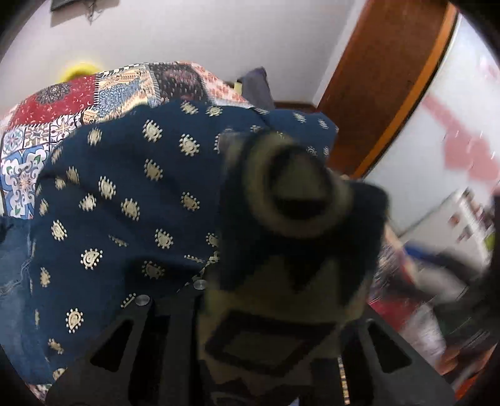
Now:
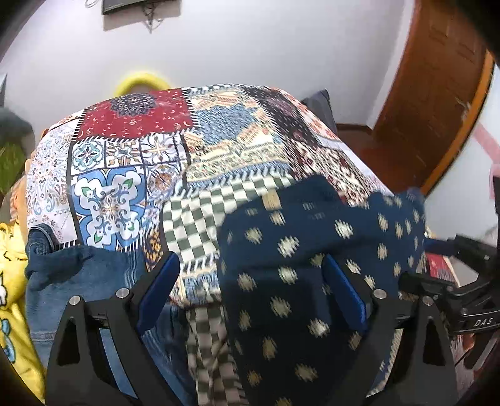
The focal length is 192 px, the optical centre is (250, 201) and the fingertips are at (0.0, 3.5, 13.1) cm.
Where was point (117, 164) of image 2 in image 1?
[31, 144]
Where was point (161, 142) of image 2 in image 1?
[66, 122]
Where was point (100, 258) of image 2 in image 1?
[16, 227]
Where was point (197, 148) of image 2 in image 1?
[90, 122]
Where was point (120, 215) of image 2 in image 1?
[32, 188]
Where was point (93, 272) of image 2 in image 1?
[12, 240]
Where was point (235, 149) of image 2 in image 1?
[113, 116]
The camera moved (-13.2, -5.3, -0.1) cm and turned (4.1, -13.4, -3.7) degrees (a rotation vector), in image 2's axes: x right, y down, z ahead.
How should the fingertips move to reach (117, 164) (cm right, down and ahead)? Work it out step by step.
In image 1: (31, 144)
Lens distortion: too large to triangulate
Depth by eye ≈ 24.0 cm
Right of the camera ≈ -20.6 cm
Down from the camera ≈ -5.8 cm
From the fingertips = (right, down, depth) − fingertips = (-20.6, -5.8, 24.0) − (0.0, 3.5, 13.1) = (-20.6, -9.3, 10.9) cm
Between the fingers? no
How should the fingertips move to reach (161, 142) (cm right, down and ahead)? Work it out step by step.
In image 1: (66, 122)
Lens distortion: too large to triangulate
Depth by eye ≈ 29.9 cm
Right of the camera ≈ -15.7 cm
Down from the camera ≈ -10.4 cm
From the fingertips = (right, down, depth) − fingertips = (-15.7, -10.4, 29.9) − (0.0, 3.5, 13.1) = (-15.7, -13.9, 16.8) cm
Between the fingers? no
